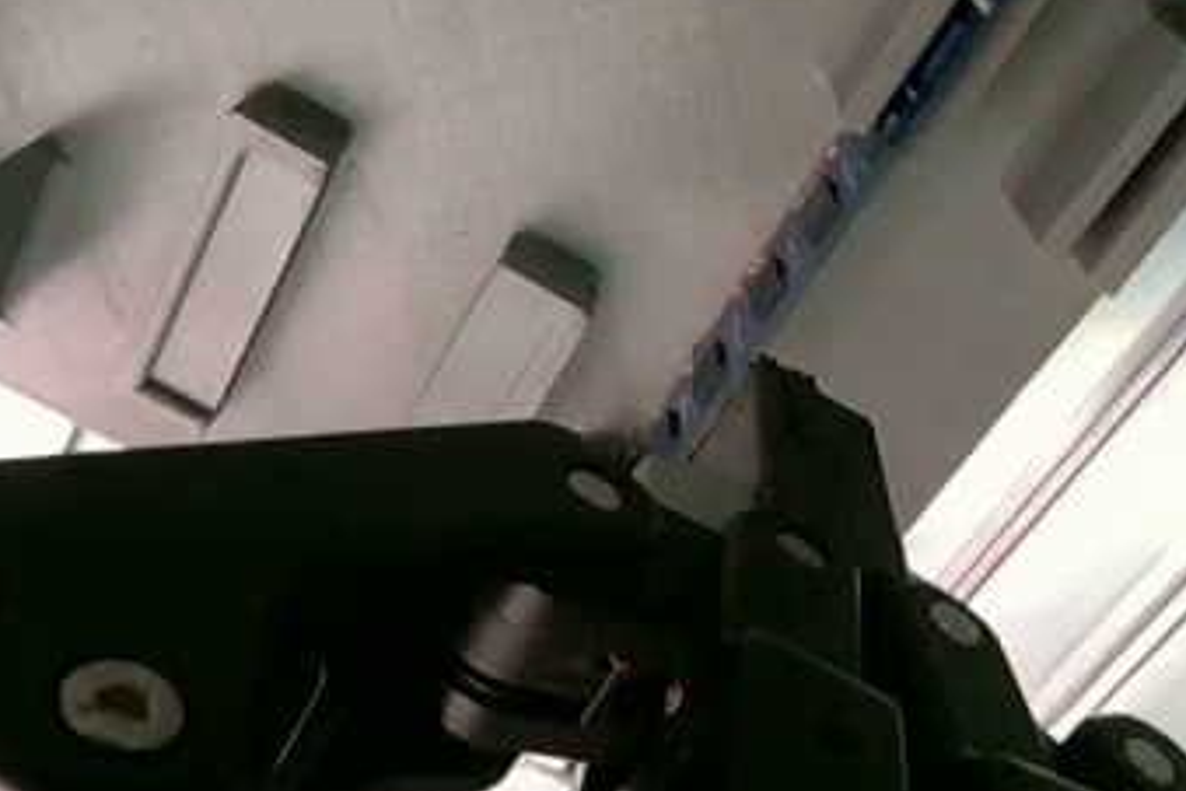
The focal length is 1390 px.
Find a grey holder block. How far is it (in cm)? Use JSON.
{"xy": [285, 145], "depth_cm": 21.5}
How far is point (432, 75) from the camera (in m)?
0.219
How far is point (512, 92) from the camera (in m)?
0.220
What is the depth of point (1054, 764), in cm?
12.6
